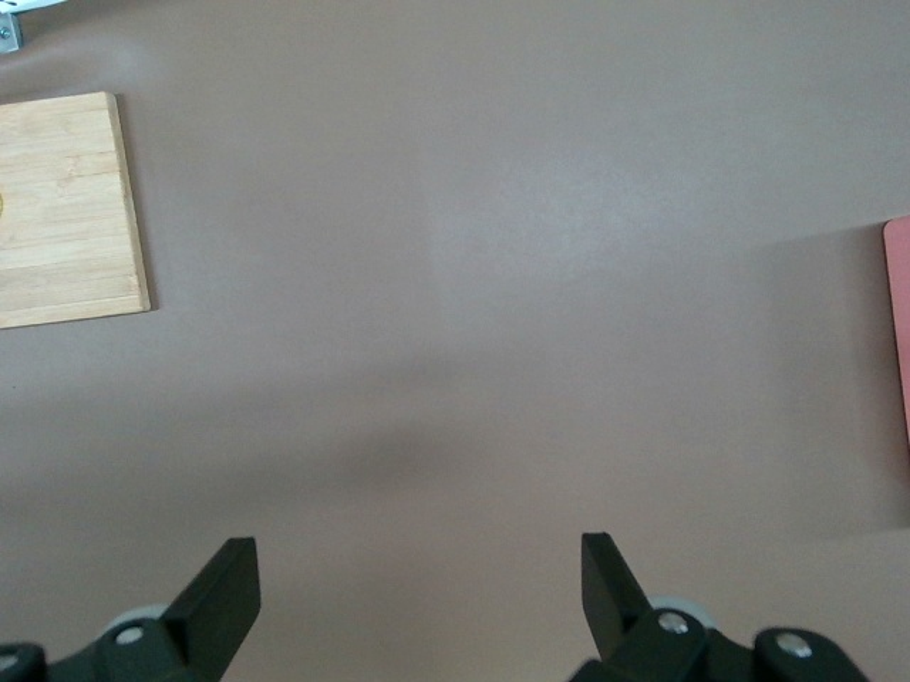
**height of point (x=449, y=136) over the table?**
0.000 metres

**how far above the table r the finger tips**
0.447 metres

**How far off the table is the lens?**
0.603 metres

